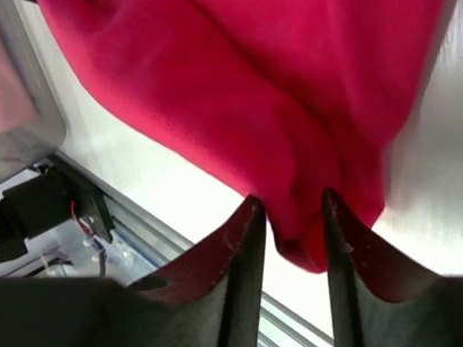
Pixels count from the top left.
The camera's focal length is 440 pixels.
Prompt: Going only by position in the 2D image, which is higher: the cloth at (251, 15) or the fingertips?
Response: In the 2D image, the cloth at (251, 15) appears higher than the fingertips.

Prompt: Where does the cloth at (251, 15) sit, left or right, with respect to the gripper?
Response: Left, I think.

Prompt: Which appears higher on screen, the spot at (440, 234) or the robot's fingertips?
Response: In the 2D image, the robot's fingertips appear higher than the spot at (440, 234).

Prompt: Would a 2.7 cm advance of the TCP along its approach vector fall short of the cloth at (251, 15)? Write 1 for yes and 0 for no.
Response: 1

